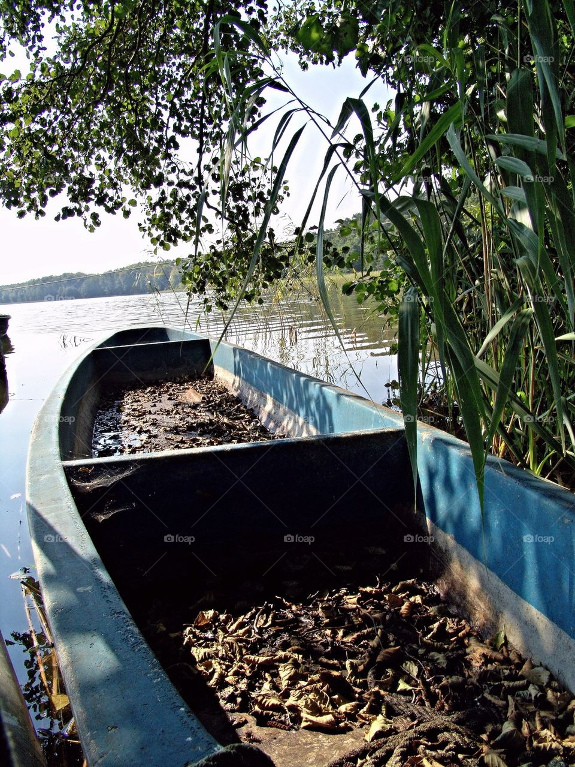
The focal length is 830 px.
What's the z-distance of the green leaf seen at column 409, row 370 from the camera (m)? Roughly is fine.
1.2 metres

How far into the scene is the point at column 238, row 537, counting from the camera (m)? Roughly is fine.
1.8 metres

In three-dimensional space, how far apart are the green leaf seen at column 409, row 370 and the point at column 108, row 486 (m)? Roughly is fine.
0.8 metres

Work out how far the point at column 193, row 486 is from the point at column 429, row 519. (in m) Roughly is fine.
0.5 metres

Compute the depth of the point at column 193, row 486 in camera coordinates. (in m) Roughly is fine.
1.8 metres

